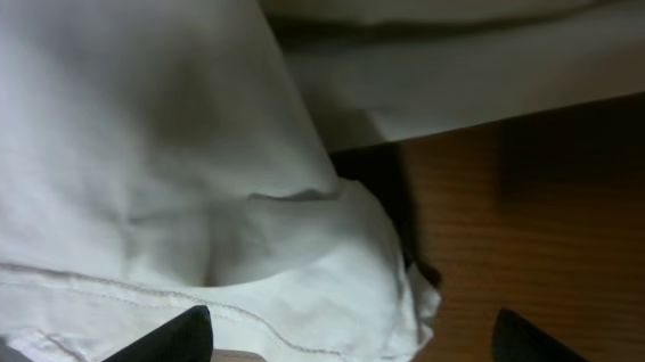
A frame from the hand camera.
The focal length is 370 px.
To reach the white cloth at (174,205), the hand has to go left.
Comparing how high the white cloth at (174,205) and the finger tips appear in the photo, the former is higher.
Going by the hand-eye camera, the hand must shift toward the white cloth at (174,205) up.
